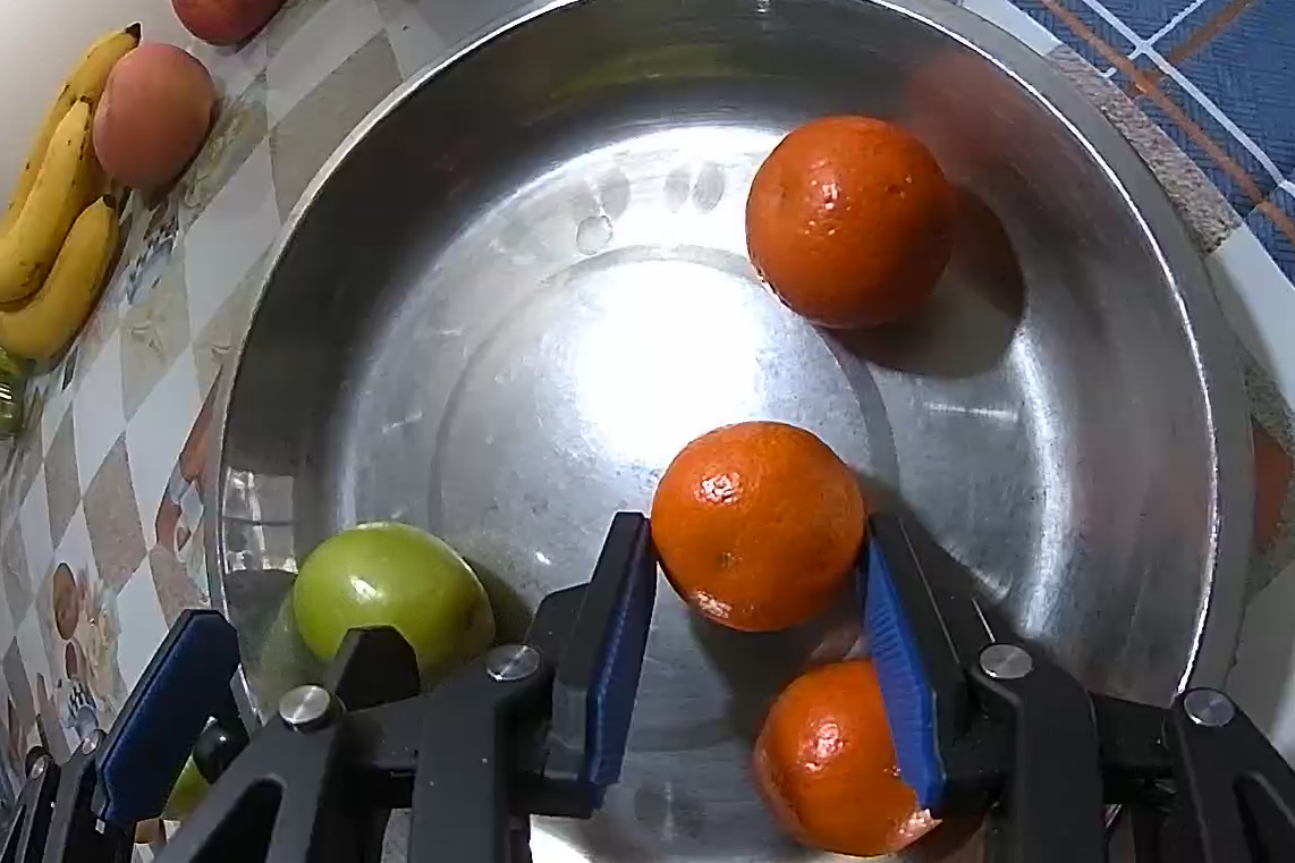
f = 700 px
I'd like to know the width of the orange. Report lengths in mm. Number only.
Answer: 36
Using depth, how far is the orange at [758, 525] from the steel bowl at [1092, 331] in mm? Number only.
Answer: 70
